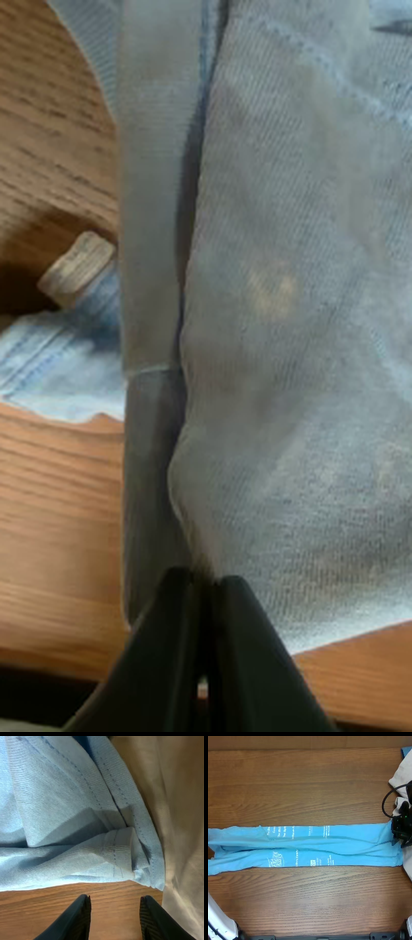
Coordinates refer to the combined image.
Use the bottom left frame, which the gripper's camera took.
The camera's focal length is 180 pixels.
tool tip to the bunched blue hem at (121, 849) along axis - 0.8 in
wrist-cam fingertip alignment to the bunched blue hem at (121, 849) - 0.2 in right, 0.8 in up
